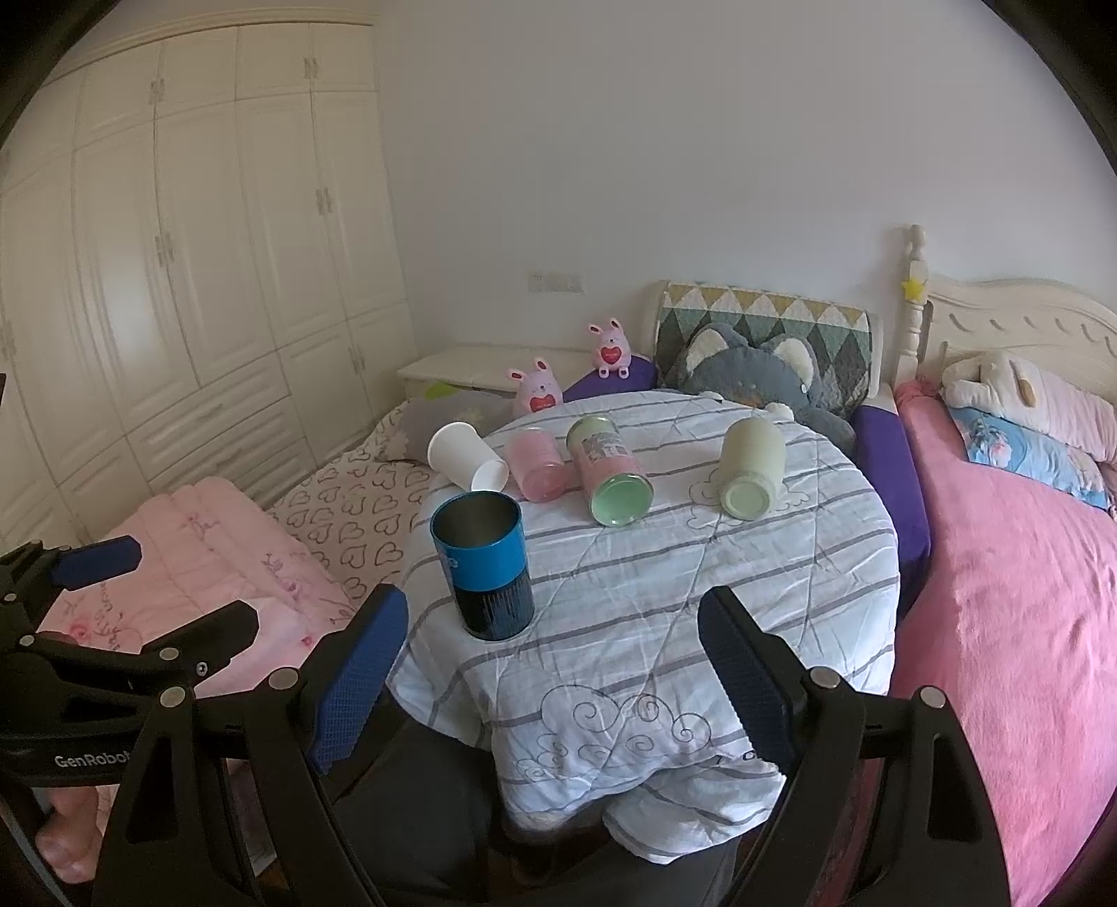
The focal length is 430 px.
(1) hey, in this photo is the pink cup at 533,455 on the left or right side of the pale green cup at 754,451? Answer in JSON.
Solution: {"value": "left"}
(2) Answer right or left: where is the pale green cup at 754,451 relative to the blue cup at 479,527 in the photo? Answer in JSON.
Solution: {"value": "right"}
(3) In camera-relative terms, what left/right, up/down and forward/back movement carries the blue cup at 479,527 to the position of the striped cloth at 602,713? Measure in centimeters. Use signs: + is right and up and forward. Answer in JSON.
Solution: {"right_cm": 9.2, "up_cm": -13.3, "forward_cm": -4.7}
(4) Reply with right or left: which side of the pale green cup at 754,451 is the white paper cup at 459,455 on in the image? Answer in JSON.
Solution: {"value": "left"}
(5) Against the striped cloth at 602,713, is the white paper cup at 459,455 farther from or nearer to the camera? Reply farther or closer. Answer in JSON.
Solution: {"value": "farther"}
(6) Is the striped cloth at 602,713 supposed to come closer to the camera or go farther from the camera to get to the pale green cup at 754,451? Answer in JSON.
Solution: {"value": "farther"}
(7) Is the pink cup at 533,455 too wide for the fingers, given they open to 10 cm? Answer in JSON.
Solution: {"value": false}
